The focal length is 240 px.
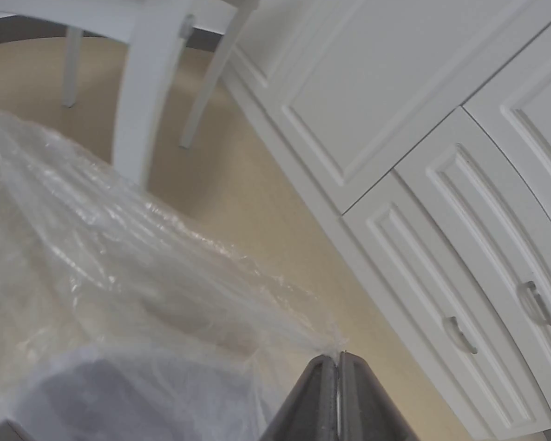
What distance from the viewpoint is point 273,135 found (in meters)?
0.722

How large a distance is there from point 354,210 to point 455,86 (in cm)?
34.7

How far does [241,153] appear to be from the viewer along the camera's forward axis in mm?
688

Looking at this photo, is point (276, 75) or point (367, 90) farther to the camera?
point (276, 75)

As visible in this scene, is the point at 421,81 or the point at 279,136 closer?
the point at 421,81

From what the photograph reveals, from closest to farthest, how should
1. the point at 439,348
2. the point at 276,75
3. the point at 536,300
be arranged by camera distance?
1. the point at 536,300
2. the point at 439,348
3. the point at 276,75

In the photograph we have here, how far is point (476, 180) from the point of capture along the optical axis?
1.086 ft

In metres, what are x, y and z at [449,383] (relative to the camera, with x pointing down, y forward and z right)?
(0.424, 0.431, 0.424)

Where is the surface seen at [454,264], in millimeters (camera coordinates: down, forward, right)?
(88, 392, 355)

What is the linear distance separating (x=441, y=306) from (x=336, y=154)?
435 millimetres

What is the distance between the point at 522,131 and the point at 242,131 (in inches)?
28.53

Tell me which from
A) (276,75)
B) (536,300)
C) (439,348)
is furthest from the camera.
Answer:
(276,75)

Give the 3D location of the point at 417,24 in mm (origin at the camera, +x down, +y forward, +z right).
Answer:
(-405, 349, 258)

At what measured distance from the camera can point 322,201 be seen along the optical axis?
2.076ft

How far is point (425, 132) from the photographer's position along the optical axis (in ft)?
1.289

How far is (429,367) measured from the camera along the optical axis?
472mm

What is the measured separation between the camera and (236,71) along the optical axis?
798mm

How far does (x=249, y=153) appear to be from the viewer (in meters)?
0.708

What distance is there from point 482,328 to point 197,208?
0.658 m

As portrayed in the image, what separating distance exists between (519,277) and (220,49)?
709 millimetres

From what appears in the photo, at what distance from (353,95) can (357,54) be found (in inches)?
3.81

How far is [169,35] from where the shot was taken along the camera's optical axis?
11.2cm

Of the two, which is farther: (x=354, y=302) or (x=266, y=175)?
(x=266, y=175)
